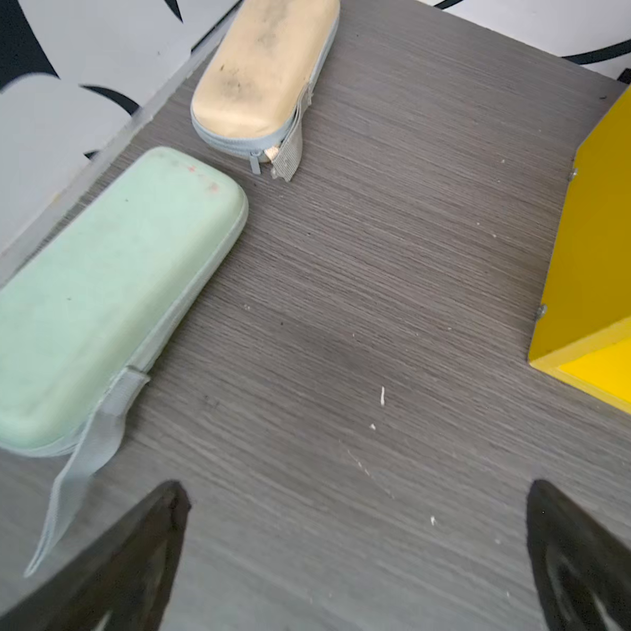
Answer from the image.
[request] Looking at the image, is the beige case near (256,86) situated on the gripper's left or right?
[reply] left
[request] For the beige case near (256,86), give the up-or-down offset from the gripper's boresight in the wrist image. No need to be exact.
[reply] 10 centimeters up
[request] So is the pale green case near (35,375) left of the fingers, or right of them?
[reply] left
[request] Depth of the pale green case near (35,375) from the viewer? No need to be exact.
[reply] 16 centimeters
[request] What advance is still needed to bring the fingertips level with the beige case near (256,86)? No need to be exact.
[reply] 22 centimeters
